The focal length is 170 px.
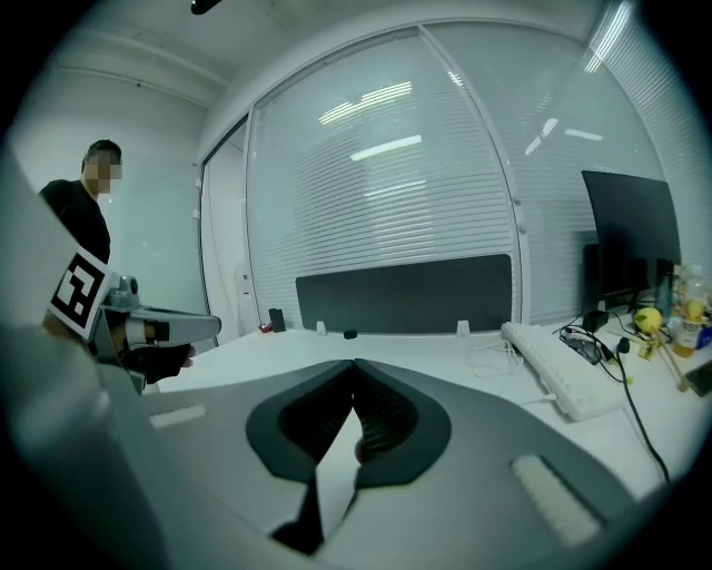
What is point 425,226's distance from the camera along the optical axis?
51.2 cm

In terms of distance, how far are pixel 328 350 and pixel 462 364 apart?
15.71 inches

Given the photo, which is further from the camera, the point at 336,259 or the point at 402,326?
the point at 336,259

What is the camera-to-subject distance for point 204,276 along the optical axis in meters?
1.564

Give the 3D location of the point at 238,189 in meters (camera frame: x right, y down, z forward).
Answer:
(-1.618, -1.202, 1.895)

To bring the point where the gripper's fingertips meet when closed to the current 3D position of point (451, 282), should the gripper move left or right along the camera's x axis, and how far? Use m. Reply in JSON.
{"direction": "right", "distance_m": 0.295}

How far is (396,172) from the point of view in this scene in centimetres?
52.8

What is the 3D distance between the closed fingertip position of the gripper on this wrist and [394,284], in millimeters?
457

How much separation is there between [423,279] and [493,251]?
0.244m

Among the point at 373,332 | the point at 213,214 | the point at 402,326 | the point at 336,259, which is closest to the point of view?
the point at 402,326

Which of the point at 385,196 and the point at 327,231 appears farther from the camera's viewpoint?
the point at 327,231

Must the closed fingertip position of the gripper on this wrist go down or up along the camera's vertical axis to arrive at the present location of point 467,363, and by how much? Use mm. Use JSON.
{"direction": "down", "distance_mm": 156}

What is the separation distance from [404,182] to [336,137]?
0.384 meters

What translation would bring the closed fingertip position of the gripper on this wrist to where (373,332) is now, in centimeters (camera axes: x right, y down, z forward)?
(7.1, 14.9, 48.7)

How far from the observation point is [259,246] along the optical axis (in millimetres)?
844

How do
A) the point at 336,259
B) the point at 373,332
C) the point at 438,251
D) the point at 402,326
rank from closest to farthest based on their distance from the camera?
the point at 438,251, the point at 402,326, the point at 373,332, the point at 336,259

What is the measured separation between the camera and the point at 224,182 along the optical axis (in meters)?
1.713

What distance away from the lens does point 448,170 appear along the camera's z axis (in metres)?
0.459

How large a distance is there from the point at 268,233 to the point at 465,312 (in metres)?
0.928

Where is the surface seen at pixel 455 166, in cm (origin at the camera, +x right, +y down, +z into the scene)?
(32.9, -36.4, 44.8)

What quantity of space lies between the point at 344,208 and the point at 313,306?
0.418 metres

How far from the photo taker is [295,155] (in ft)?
2.298

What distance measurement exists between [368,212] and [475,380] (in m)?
0.582

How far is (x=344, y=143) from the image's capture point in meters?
0.593

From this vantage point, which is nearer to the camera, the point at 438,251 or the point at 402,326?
the point at 438,251

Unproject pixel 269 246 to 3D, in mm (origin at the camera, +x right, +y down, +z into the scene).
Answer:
(-446, -157, 810)

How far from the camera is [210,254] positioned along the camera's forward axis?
1.651 m
